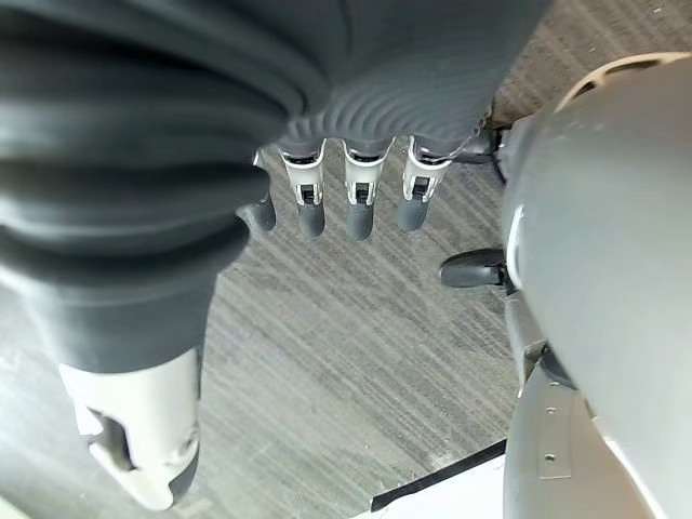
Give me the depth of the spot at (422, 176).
6.3 in
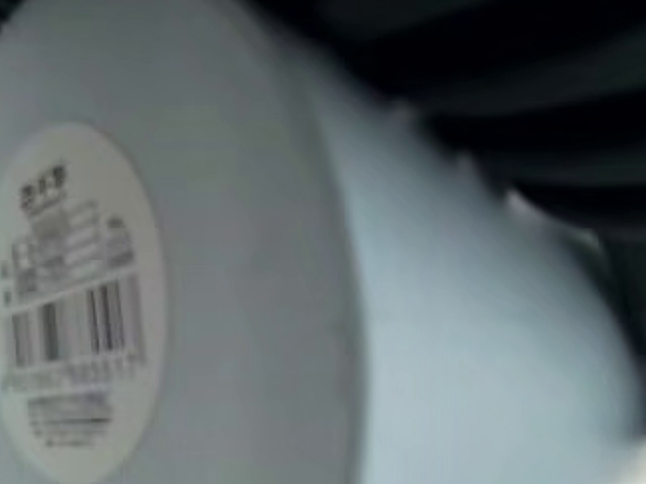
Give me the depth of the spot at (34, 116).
2.9 in
